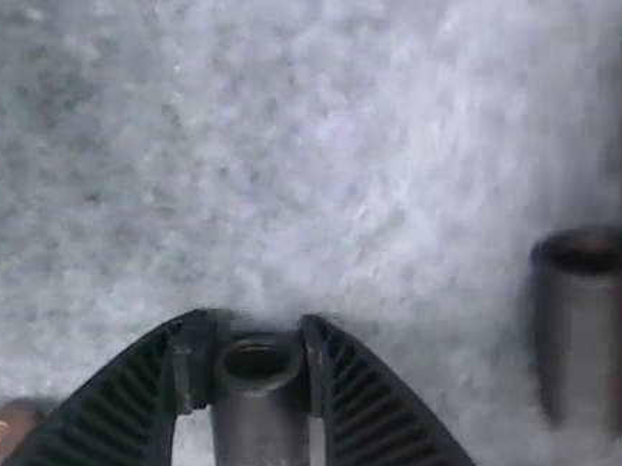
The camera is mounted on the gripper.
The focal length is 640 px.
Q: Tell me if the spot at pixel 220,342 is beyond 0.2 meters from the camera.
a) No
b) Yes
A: a) No
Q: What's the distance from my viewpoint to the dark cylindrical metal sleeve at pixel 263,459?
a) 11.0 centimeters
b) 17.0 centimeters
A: a) 11.0 centimeters
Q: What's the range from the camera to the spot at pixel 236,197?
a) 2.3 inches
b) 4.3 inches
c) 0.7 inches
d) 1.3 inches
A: b) 4.3 inches
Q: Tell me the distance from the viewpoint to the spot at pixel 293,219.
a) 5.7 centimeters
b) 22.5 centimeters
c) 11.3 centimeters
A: c) 11.3 centimeters
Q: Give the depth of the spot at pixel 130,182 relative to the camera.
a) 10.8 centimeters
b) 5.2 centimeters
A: a) 10.8 centimeters
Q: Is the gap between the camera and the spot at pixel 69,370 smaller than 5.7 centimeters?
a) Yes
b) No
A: b) No
